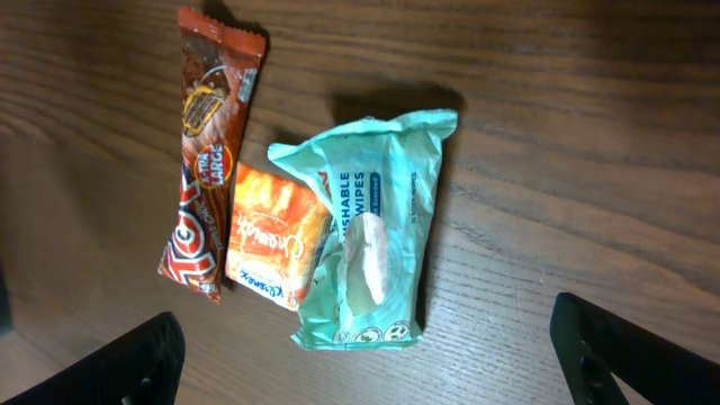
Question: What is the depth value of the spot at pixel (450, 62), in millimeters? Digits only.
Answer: 162

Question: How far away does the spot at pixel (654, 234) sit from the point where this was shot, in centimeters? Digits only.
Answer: 14.7

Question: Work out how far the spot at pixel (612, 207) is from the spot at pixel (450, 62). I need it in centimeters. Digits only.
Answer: 9.2

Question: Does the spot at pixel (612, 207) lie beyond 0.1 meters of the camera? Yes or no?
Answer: yes

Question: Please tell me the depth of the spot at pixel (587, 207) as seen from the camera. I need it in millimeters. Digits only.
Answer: 154

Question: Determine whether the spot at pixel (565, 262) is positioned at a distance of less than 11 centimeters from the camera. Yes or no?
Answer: no

